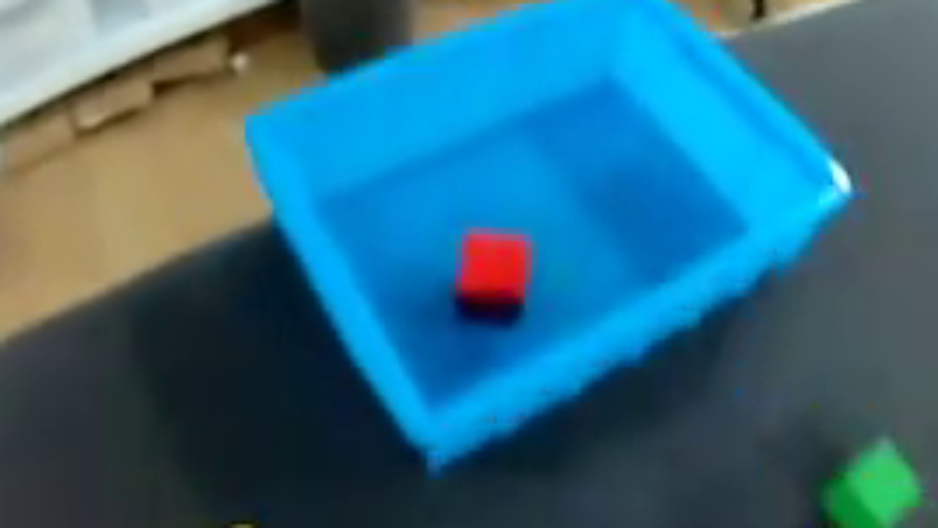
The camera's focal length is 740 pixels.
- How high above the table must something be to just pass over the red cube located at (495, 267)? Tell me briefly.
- It reaches 36 mm.
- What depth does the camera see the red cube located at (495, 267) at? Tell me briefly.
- Depth: 322 mm.
